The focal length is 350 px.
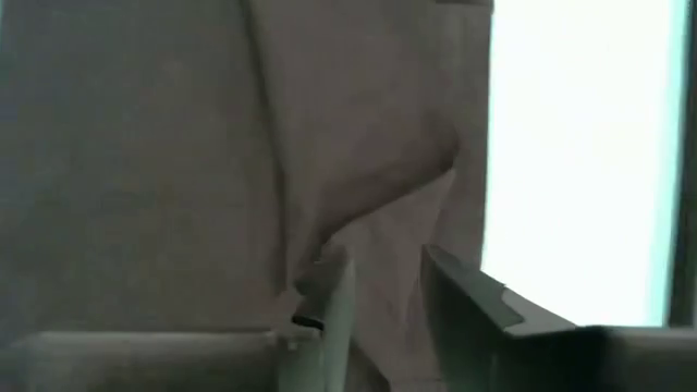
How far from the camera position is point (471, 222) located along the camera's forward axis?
0.219m

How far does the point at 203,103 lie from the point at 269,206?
2.38 inches

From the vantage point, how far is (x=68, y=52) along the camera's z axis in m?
0.158

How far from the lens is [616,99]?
0.259 meters

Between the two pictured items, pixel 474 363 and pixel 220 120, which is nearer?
pixel 474 363

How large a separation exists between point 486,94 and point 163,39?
0.614ft

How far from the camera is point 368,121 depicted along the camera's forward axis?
0.659 feet

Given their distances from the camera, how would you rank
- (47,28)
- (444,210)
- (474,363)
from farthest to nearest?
(444,210) > (47,28) > (474,363)

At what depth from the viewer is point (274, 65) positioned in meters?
0.186

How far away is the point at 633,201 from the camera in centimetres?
25.8

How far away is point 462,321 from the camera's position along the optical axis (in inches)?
2.87

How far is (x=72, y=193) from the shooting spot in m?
0.157

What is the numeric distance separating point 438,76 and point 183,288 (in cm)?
18.5

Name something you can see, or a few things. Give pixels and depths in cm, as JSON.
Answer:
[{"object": "towel", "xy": [370, 207], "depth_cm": 19.9}]

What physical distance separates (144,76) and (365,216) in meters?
0.130

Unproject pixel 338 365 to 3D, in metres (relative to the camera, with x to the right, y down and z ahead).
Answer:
(-0.003, 0.034, 0.072)

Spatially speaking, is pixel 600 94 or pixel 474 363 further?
pixel 600 94

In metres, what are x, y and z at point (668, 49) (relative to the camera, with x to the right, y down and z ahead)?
(0.243, -0.114, 0.270)
